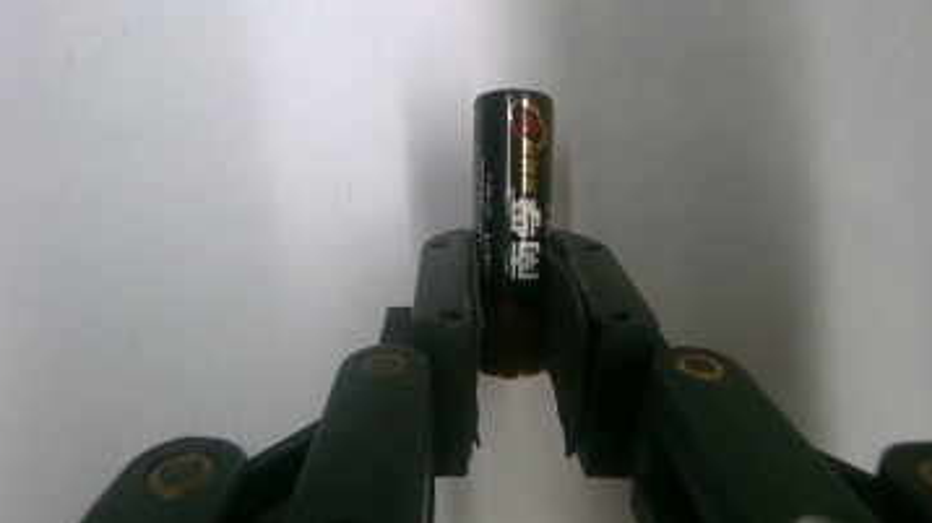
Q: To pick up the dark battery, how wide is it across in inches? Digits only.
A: 0.4
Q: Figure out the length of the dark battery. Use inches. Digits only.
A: 1.6
